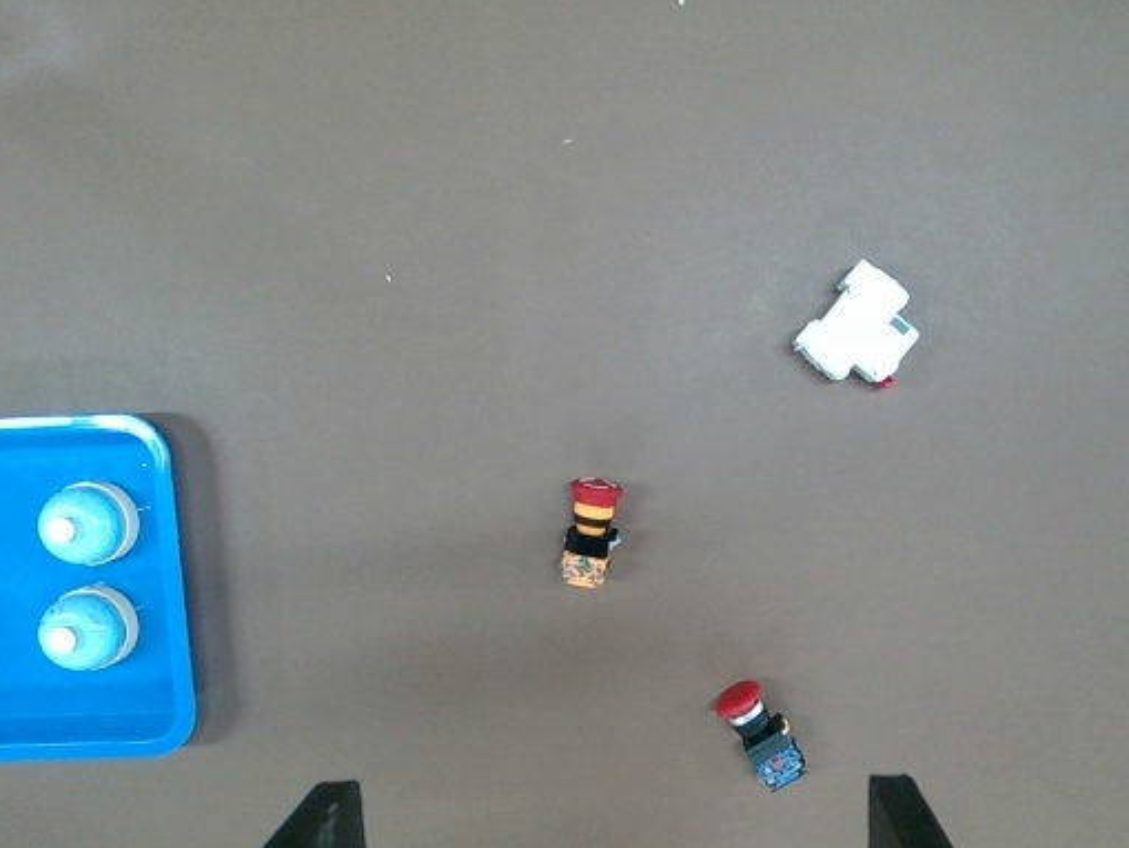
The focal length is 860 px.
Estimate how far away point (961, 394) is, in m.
0.640
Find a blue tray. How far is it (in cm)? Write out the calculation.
Pixel: (25, 709)
Edge pixels: (76, 418), (76, 758)
Size in pixels = 758 - 418 = 340 px
True size: about 26.1 cm
Depth = focal length * true size / size in pixels = 860 * 26.1 / 340 = 66.0 cm
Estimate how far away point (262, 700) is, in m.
0.680
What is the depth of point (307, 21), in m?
0.623
